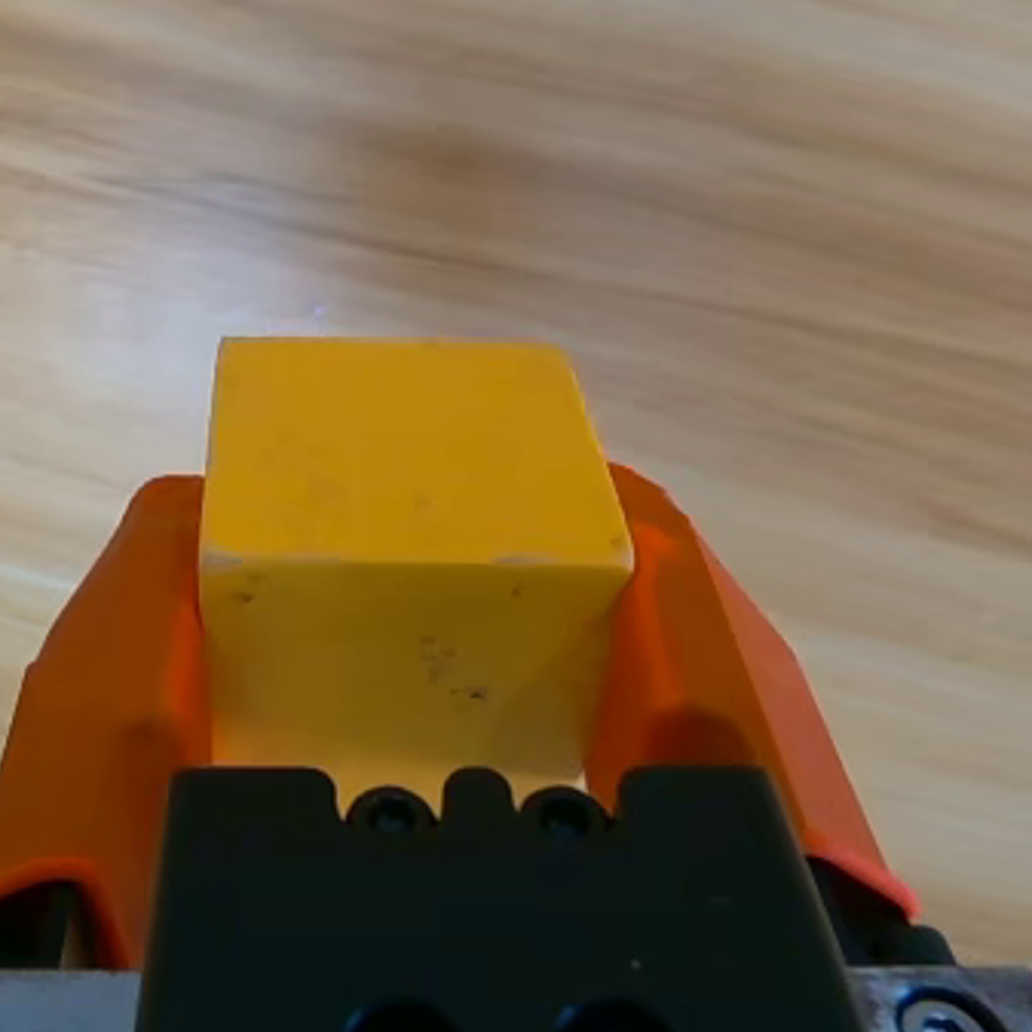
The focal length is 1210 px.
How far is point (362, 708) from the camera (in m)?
0.122
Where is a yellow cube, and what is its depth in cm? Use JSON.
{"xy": [408, 512], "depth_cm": 11.7}
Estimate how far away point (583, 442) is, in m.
0.126
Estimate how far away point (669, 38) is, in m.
0.243
